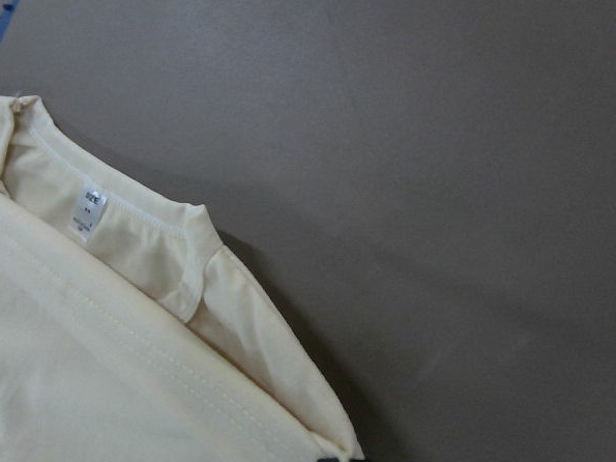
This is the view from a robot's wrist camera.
Depth reading at the spot at (152, 407)?
a. 15.4 centimeters
b. 10.9 centimeters
c. 21.6 centimeters
d. 7.8 centimeters
-> c. 21.6 centimeters
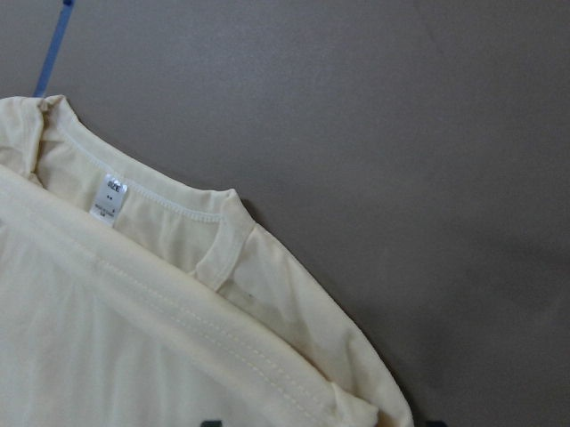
Depth reading at the spot at (349, 205)?
a. 12.8 centimeters
b. 18.2 centimeters
-> b. 18.2 centimeters
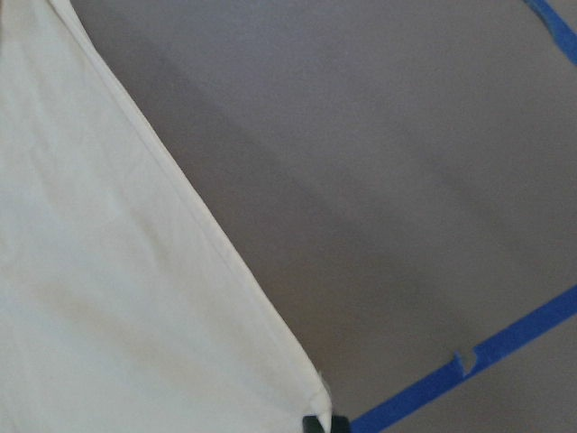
Depth reading at the spot at (166, 333)?
a. 21.2 centimeters
b. 35.3 centimeters
c. 97.7 centimeters
d. 58.7 centimeters
-> a. 21.2 centimeters
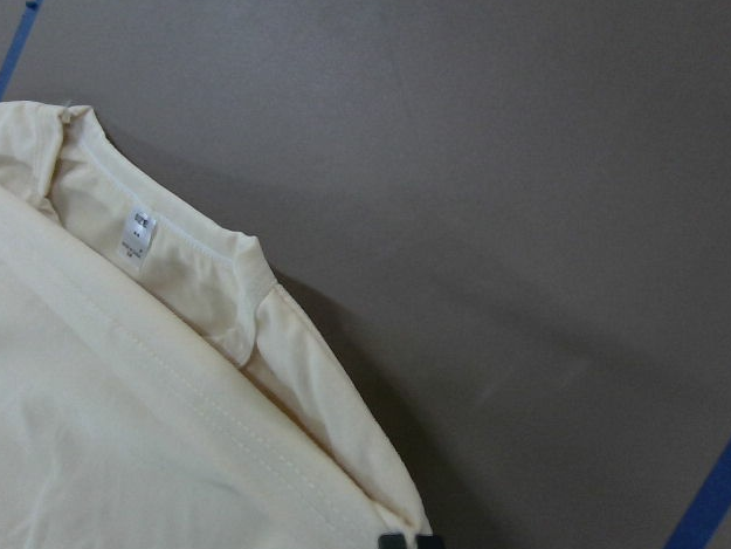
Depth reading at the spot at (573, 344)?
a. 19.6 centimeters
b. 40.7 centimeters
c. 28.2 centimeters
d. 58.5 centimeters
-> a. 19.6 centimeters
